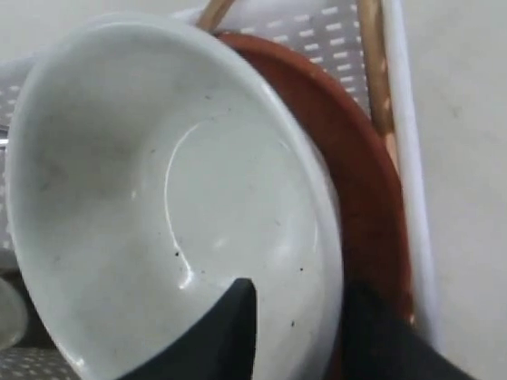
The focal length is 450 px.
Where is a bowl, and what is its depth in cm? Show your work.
Position in the image: (375, 251)
Edge pixels: (278, 44), (411, 300)
Size in pixels = sqrt((411 - 278)**2 + (300 - 44)**2) = 288 px
Physical size ~ 9.6 cm
Distance = focal length * physical size / size in pixels = 450 * 9.6 / 288 = 15.0 cm
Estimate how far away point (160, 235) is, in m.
0.19
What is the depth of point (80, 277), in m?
0.17
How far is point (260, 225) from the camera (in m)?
0.17
